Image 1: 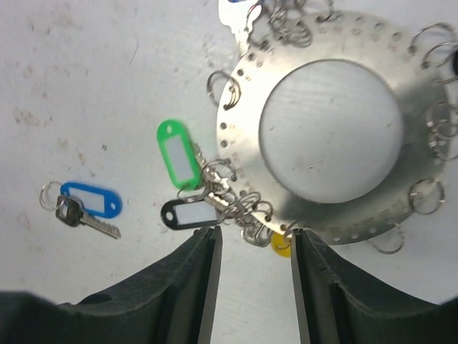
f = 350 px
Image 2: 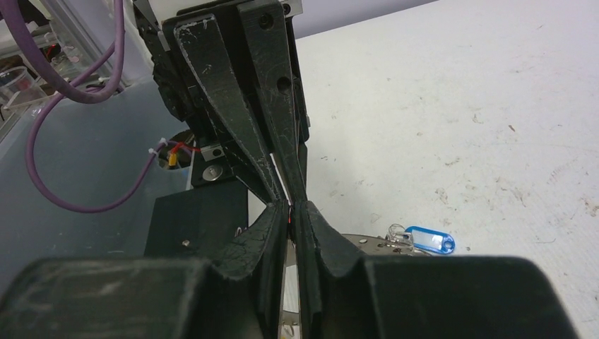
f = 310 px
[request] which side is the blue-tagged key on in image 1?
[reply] left
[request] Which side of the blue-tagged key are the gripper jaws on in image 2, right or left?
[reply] left
